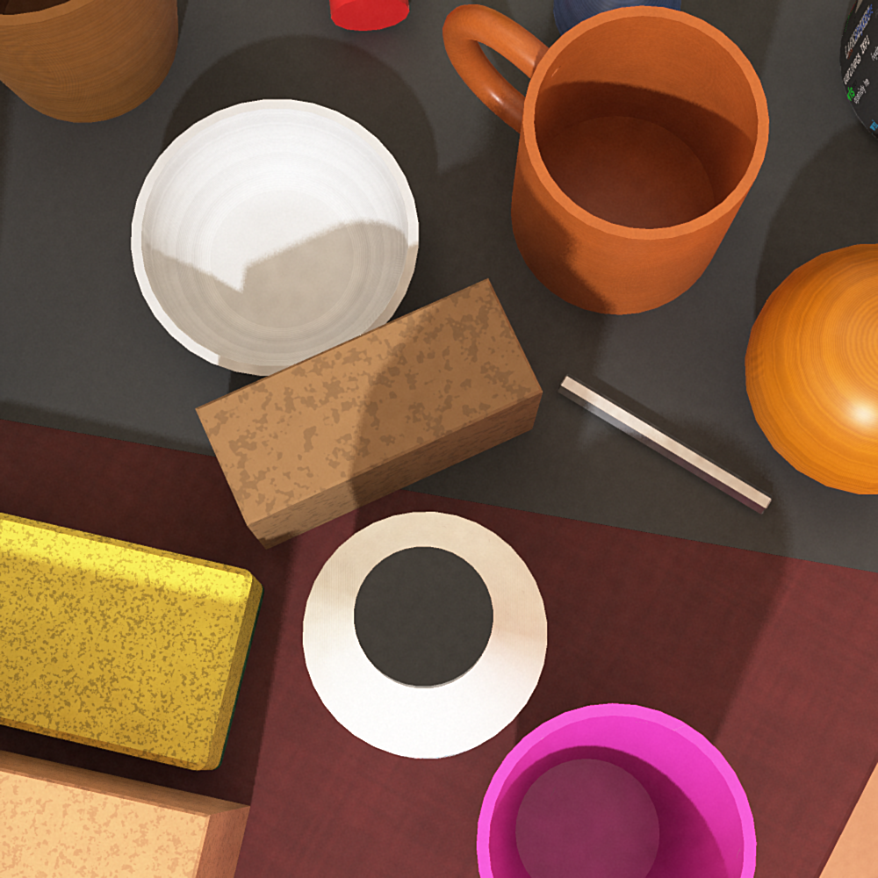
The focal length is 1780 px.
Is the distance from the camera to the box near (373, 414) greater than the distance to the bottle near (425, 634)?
yes
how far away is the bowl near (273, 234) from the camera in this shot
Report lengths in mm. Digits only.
560
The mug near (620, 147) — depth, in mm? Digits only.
566
